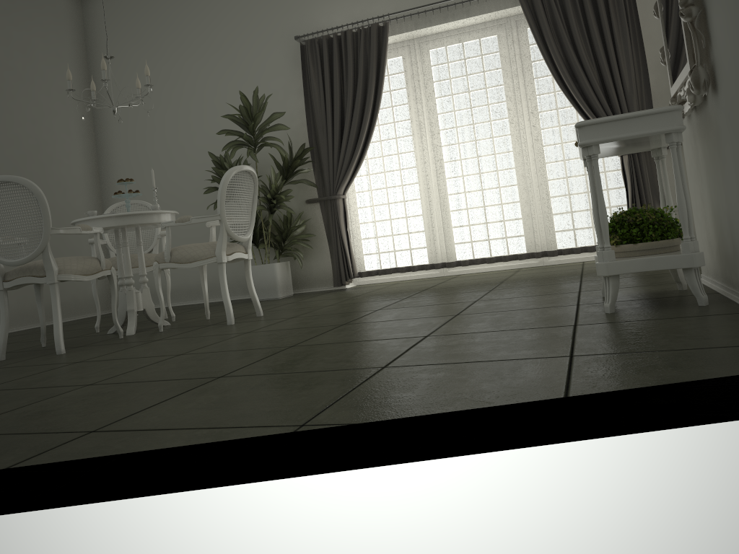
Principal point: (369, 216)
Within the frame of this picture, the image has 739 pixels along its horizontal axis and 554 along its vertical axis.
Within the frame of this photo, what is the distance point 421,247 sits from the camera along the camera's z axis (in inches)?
251

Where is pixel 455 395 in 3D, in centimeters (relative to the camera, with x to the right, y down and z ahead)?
(21, 44, 158)

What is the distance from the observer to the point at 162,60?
291 inches

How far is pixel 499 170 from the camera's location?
21.0 ft

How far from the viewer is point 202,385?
84.5 inches

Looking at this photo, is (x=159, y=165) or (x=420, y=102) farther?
(x=159, y=165)

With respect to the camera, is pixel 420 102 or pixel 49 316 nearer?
pixel 420 102

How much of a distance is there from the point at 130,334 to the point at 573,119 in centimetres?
420

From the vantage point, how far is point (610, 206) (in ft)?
19.0

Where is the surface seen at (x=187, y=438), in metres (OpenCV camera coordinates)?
(-0.43, 0.52, 1.50)

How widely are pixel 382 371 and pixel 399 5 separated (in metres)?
5.20

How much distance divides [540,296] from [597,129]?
1237 mm

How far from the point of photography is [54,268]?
373cm

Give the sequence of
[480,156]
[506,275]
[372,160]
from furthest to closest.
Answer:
[372,160]
[480,156]
[506,275]

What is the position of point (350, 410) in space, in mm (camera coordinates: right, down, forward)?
(-47, 477, 1564)

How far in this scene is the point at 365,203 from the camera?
21.3ft

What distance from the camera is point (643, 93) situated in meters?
5.56

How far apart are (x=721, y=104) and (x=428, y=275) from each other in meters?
4.37

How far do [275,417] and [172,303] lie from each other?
6.12m

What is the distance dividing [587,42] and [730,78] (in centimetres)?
368

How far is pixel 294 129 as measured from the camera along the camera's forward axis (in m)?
6.85

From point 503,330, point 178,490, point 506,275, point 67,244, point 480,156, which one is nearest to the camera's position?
point 178,490
